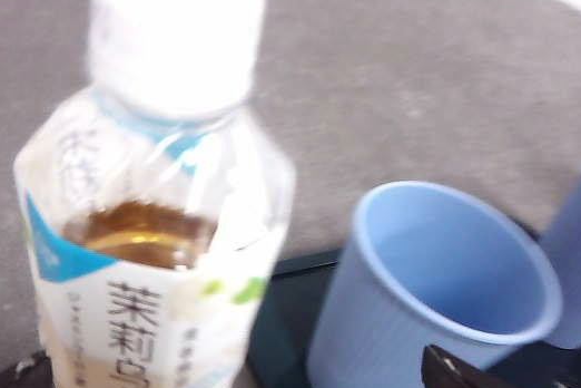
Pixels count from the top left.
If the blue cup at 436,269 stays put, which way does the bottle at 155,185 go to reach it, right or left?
Right

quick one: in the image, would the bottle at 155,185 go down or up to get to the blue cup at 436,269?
Down

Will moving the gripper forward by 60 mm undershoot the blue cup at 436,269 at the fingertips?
Yes

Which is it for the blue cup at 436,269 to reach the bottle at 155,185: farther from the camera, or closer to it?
Closer

